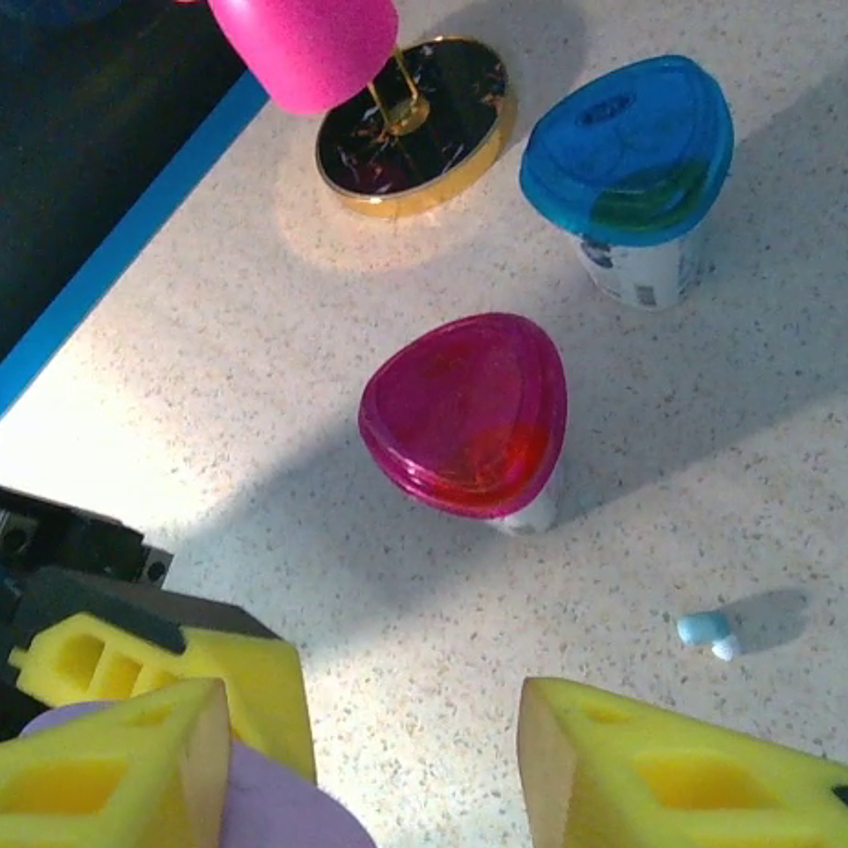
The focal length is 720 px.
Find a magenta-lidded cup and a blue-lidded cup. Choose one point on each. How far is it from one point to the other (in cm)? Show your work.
Magenta-lidded cup: pixel (468, 415), depth ≈ 31.7 cm
Blue-lidded cup: pixel (630, 158), depth ≈ 33.6 cm
Gap across the image ≈ 14.5 cm
Depth gap = 33.6 - 31.7 = 1.9 cm
Total distance = sqrt(gap across the image^2 + depth gap^2) = sqrt(14.5^2 + 1.9^2) = 14.6 cm
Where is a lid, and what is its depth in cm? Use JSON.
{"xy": [296, 836], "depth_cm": 10.1}
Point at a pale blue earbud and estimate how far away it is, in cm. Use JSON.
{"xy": [709, 632], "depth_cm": 32.5}
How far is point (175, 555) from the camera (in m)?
0.49
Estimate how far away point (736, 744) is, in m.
0.07
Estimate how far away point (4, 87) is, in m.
0.58
